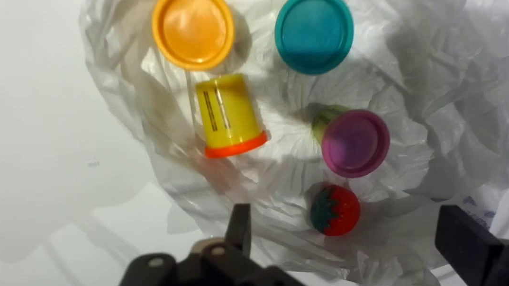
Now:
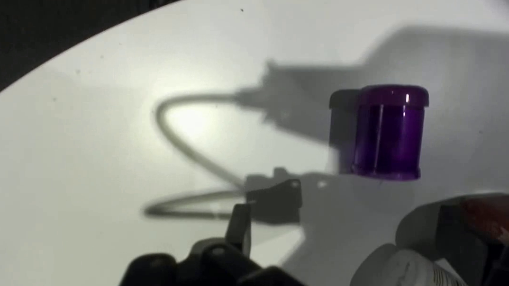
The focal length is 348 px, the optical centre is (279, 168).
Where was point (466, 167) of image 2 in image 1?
out of view
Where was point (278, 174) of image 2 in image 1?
out of view
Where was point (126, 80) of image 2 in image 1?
out of view
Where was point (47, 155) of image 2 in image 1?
out of view
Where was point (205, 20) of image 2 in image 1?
out of view
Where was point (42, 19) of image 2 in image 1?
out of view
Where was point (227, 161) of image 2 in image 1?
out of view
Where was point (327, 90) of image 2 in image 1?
out of view
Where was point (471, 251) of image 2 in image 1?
on the gripper
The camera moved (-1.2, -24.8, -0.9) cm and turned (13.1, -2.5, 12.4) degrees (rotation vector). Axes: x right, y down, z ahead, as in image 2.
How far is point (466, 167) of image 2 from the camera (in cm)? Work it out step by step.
Match in image 1: out of view, so can't triangulate
Depth ≈ 27.0 cm
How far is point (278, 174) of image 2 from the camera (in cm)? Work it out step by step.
Match in image 1: out of view, so can't triangulate
Depth ≈ 26.1 cm
